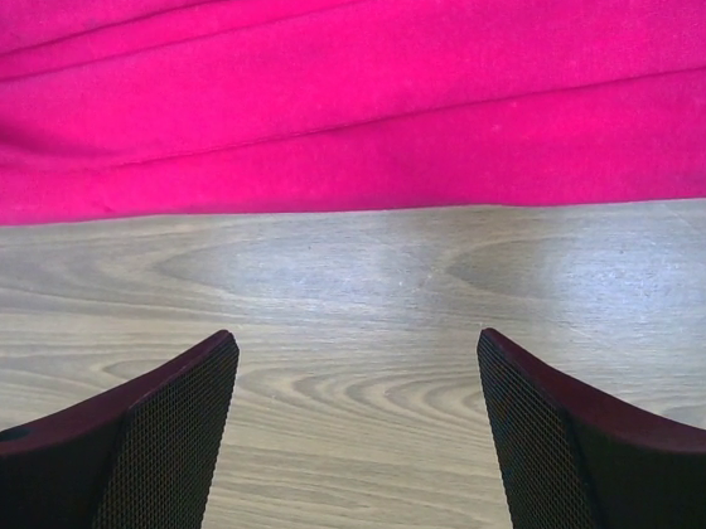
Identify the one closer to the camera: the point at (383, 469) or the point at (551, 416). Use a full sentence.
From the camera's viewpoint, the closer of the point at (383, 469) and the point at (551, 416) is the point at (551, 416).
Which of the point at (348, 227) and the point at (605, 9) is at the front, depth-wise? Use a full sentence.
Of the point at (348, 227) and the point at (605, 9), the camera is closer to the point at (605, 9).
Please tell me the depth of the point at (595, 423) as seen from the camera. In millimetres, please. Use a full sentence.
The point at (595, 423) is at a depth of 76 millimeters.
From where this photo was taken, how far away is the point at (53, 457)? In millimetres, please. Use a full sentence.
In camera coordinates, the point at (53, 457) has a depth of 68 millimeters.
